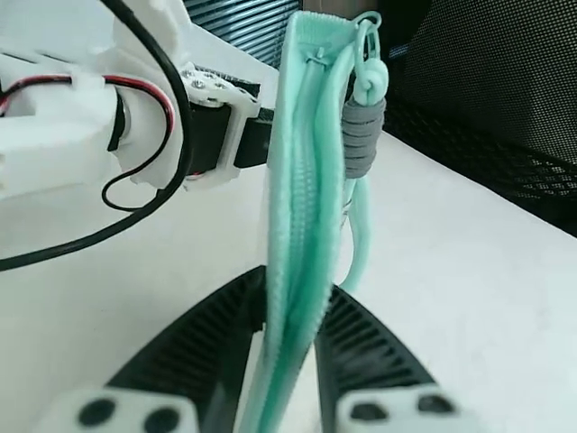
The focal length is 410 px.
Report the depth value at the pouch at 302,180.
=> 0.118 meters
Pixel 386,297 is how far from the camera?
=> 0.314 meters
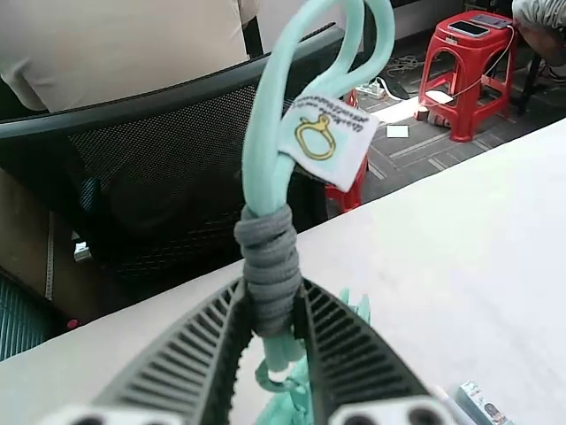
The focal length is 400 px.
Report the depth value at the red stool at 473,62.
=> 1.789 meters
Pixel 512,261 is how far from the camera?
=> 0.482 meters
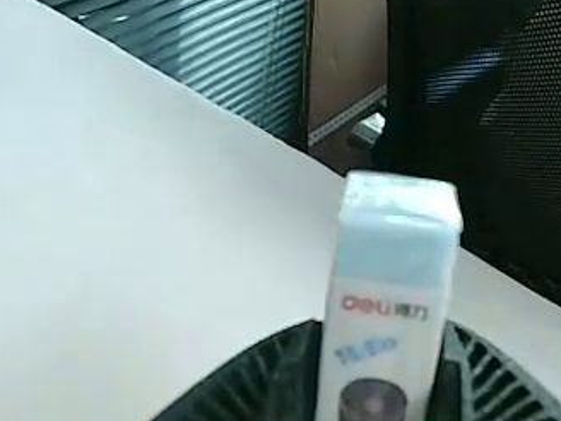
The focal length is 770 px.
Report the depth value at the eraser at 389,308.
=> 0.117 meters
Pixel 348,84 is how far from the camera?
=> 1.359 meters
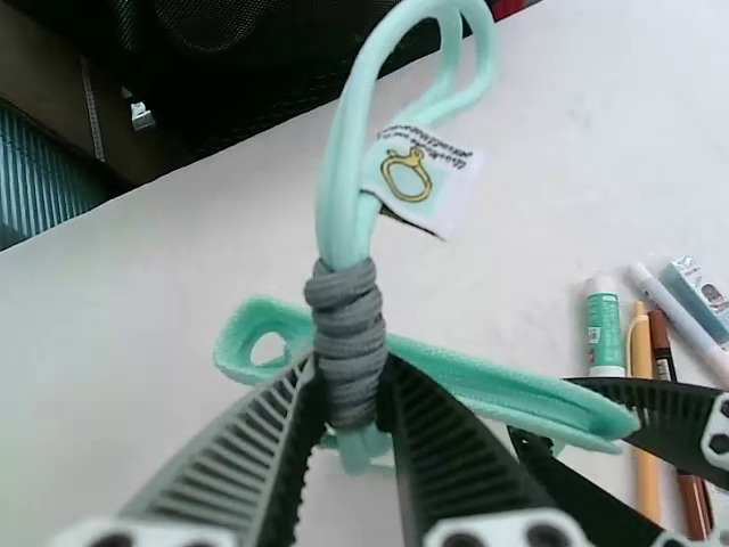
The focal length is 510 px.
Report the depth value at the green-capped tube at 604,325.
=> 0.341 meters
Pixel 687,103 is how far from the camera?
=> 0.409 meters
